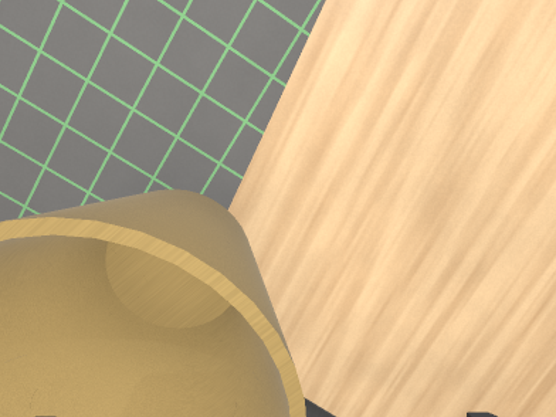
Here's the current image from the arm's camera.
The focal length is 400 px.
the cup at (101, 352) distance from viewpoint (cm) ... 13.4
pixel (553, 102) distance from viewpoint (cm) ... 14.7
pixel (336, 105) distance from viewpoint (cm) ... 14.5
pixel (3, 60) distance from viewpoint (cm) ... 13.8
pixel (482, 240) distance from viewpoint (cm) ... 15.9
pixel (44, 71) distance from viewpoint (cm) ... 13.9
